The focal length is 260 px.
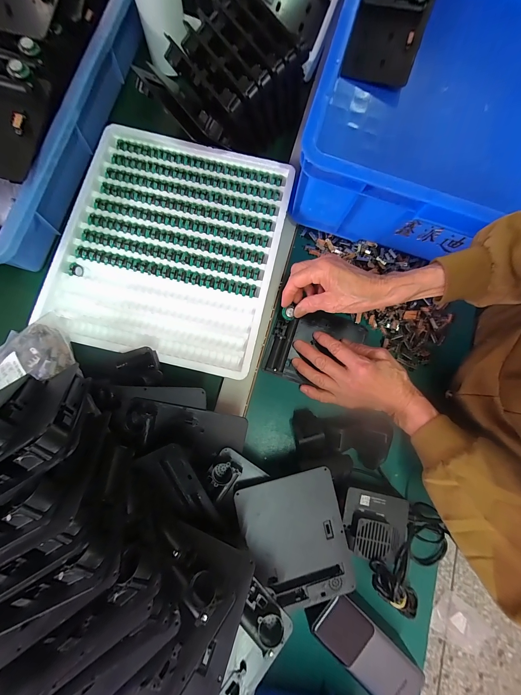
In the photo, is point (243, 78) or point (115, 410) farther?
point (243, 78)

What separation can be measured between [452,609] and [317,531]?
1.295m

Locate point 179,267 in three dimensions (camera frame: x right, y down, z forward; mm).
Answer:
(-111, -110, 359)

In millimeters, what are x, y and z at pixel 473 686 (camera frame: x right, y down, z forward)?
(828, 1316, 1012)

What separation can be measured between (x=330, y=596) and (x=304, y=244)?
1.451 ft

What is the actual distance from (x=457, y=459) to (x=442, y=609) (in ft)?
4.233

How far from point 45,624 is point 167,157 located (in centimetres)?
51.1

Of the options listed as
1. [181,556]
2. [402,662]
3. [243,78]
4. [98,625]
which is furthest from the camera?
[243,78]

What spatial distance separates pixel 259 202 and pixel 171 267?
15.8cm

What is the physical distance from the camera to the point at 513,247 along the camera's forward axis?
0.255 metres

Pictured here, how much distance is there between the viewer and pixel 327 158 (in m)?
0.283

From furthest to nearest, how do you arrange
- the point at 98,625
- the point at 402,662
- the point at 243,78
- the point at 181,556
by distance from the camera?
the point at 243,78 → the point at 402,662 → the point at 181,556 → the point at 98,625

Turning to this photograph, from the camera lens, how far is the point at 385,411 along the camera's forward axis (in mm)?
353

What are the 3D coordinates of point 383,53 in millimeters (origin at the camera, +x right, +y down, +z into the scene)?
(205, -489, 434)

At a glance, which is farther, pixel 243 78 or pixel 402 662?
pixel 243 78

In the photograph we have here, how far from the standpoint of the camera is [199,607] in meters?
0.205

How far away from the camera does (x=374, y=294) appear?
293mm

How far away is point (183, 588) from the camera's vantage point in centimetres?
21.7

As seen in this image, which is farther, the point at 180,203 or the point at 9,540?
the point at 180,203

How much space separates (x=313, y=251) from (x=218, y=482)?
1.104 feet

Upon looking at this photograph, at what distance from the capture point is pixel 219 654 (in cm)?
19.6

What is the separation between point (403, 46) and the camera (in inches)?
16.98

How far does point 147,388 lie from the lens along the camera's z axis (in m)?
0.290
